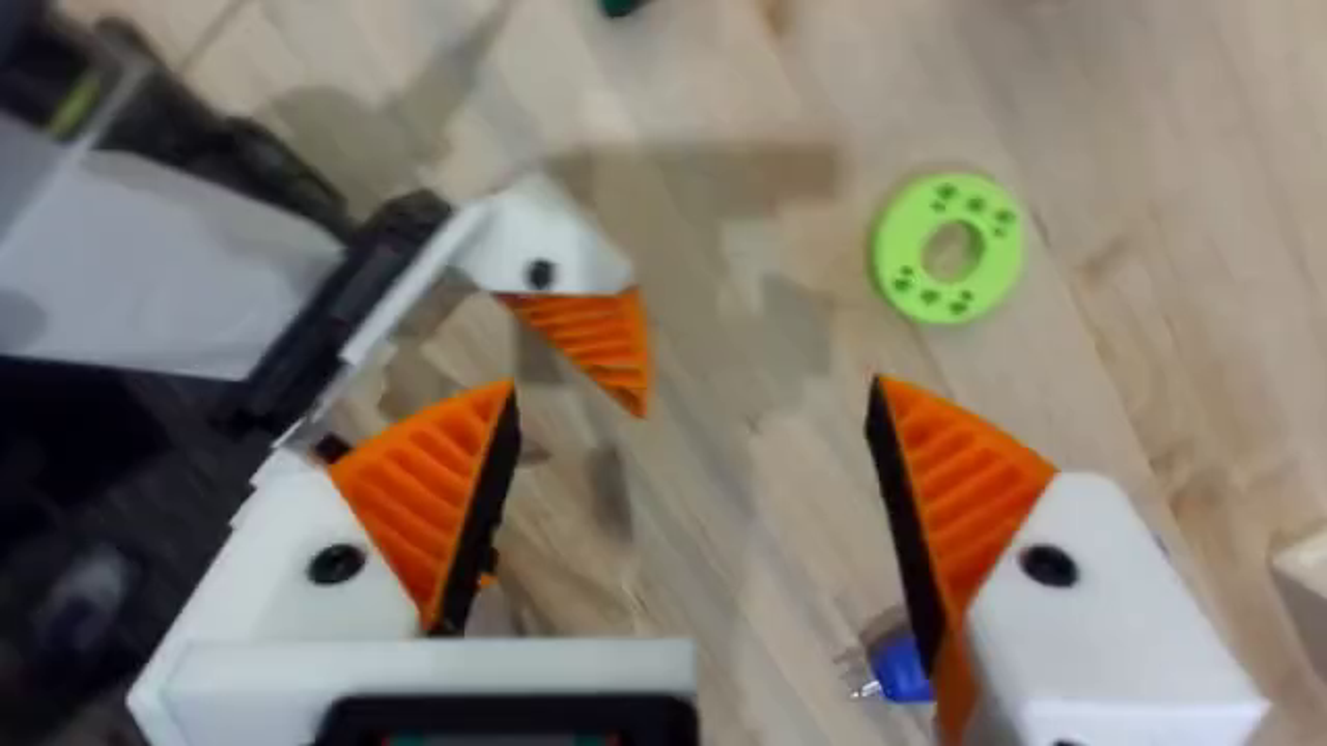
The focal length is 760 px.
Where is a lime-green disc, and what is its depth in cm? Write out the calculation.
Location: (942, 199)
Edges: (871, 248), (1021, 248)
Span in the image = 1021 - 871 = 150 px
Real span: about 8.7 cm
Distance from the camera = focal length * real span / span in the image = 760 * 8.7 / 150 = 44.1 cm
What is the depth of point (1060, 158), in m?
0.445
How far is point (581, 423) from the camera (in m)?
0.471
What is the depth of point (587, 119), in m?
0.423
